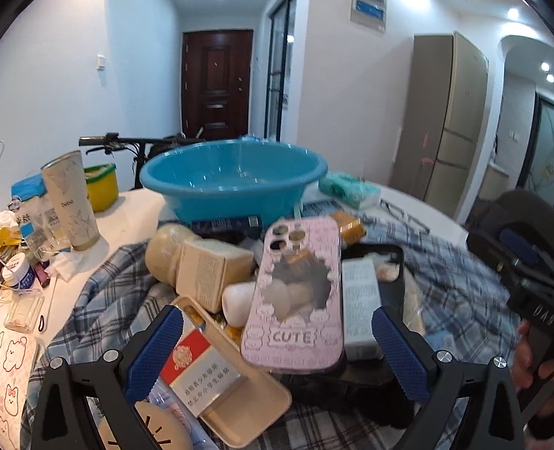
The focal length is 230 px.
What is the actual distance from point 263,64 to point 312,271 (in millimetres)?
3380

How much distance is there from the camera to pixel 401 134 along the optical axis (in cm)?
165.4

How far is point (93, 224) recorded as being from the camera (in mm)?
311

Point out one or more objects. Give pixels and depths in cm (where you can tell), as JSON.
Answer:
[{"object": "empty blue basin", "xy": [233, 183]}, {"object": "tall patterned tumbler", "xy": [72, 201]}, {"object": "yellow tub", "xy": [101, 186], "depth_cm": 38.6}, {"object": "beige tray", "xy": [243, 387], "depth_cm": 15.0}]

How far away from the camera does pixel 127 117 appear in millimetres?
1283

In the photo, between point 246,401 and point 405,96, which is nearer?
point 246,401

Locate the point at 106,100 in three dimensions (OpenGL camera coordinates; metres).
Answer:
(-1.003, 0.759, -0.925)

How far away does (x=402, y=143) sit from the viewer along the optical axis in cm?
166.2

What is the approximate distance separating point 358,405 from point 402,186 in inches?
75.97

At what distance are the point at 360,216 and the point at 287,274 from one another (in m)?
0.302

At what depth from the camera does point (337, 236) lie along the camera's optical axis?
20.3 cm

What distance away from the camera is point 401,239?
38.4 centimetres

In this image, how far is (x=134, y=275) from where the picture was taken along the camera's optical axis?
25.1 cm

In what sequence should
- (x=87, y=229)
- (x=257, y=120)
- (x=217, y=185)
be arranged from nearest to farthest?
(x=87, y=229) → (x=217, y=185) → (x=257, y=120)

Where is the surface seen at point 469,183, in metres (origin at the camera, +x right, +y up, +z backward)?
(1.718, 0.413, -1.495)

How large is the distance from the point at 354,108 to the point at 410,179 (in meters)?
0.718

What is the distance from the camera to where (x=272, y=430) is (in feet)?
0.420

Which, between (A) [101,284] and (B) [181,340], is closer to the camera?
(B) [181,340]
